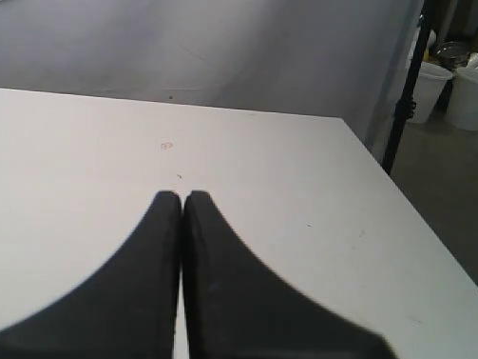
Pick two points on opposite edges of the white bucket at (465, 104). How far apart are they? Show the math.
Physical span ~ 33.5 cm
Edges: (463, 68), (463, 129)
Span in the image = 129 - 68 = 61 px
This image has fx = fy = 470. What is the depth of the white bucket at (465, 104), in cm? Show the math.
Distance from the camera = focal length * physical span / span in the image = 470 * 33.5 / 61 = 258.1 cm
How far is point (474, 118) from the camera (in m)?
2.57
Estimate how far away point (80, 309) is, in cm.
6.4
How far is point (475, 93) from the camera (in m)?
2.53
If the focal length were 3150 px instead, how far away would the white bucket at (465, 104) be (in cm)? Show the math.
Distance from the camera = focal length * physical span / span in the image = 3150 * 33.5 / 61 = 1729.9 cm
